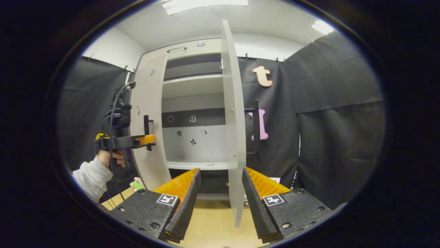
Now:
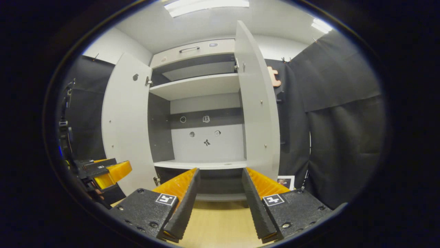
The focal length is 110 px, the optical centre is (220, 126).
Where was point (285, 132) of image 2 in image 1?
[273, 133]
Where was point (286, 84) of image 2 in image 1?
[278, 84]
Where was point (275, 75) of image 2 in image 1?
[267, 75]
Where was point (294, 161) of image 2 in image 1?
[283, 162]
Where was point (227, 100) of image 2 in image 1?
[213, 100]
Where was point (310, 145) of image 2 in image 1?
[300, 147]
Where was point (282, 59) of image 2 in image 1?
[276, 59]
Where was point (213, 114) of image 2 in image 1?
[200, 114]
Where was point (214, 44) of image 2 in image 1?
[201, 44]
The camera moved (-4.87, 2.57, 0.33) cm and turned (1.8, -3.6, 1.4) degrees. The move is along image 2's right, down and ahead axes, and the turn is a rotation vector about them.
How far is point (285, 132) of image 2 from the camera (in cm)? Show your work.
Match in image 1: (273, 133)
Lens distortion: too large to triangulate
Depth by eye ≈ 91.6 cm
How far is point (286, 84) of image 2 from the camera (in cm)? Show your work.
Match in image 1: (278, 84)
Lens distortion: too large to triangulate
Depth by eye ≈ 91.6 cm
